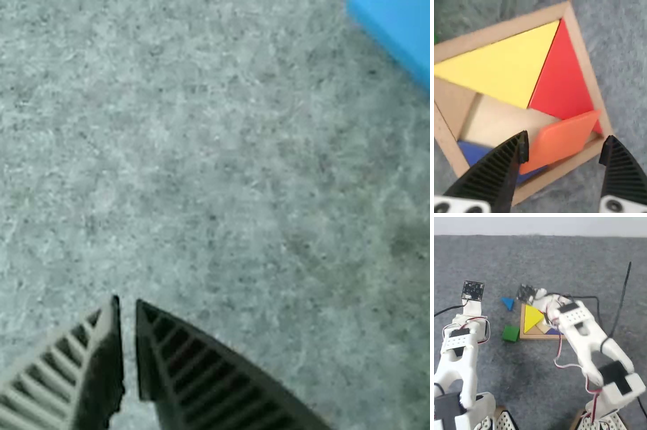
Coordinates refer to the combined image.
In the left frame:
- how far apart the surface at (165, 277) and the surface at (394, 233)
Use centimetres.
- 5.6 centimetres.
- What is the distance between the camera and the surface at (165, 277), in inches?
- 6.2 inches.
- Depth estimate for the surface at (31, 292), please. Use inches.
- 6.3 inches.
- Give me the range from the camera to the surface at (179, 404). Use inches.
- 3.8 inches.
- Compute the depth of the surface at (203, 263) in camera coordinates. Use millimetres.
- 156 millimetres.
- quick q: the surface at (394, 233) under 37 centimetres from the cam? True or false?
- True.
